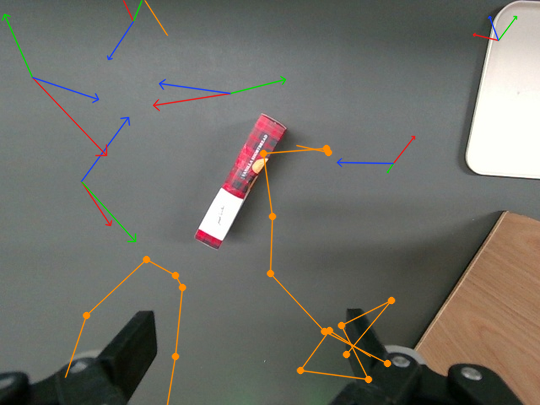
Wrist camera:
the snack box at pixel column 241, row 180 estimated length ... 215mm.
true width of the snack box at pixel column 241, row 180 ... 37mm.
